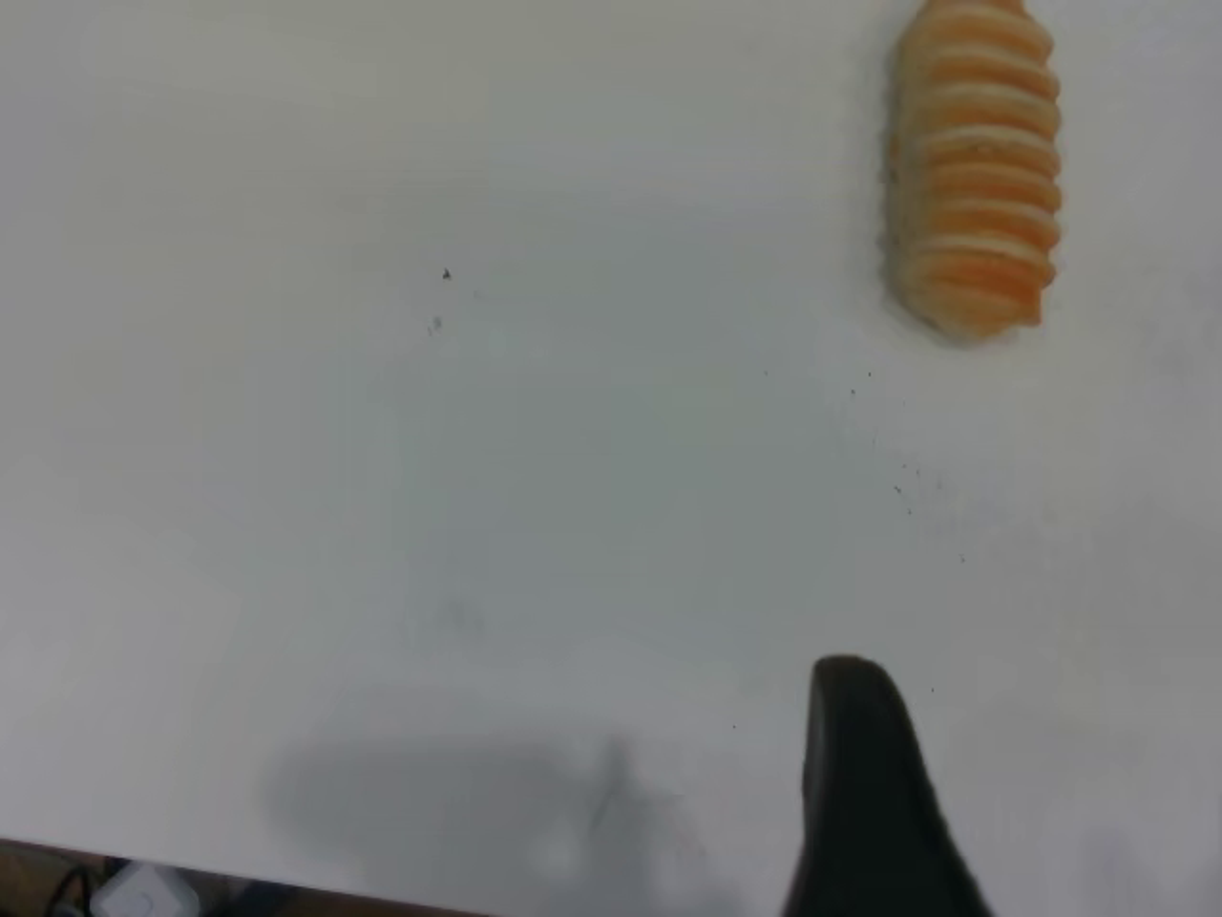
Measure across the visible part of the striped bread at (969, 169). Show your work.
Actual size ≈ 6.3 cm
Edge pixels: (894, 169), (1058, 169)
Apparent size = 1058 − 894 = 164 px
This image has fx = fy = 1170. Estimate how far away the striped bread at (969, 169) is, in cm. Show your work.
Distance from the camera = focal length × actual size ÷ apparent size = 1170 × 6.3 ÷ 164 = 44.9 cm
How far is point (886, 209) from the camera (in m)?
0.49
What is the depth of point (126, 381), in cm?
44.0
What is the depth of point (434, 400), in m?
0.45
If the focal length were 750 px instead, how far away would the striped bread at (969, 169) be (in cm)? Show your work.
Distance from the camera = focal length × actual size ÷ apparent size = 750 × 6.3 ÷ 164 = 28.8 cm
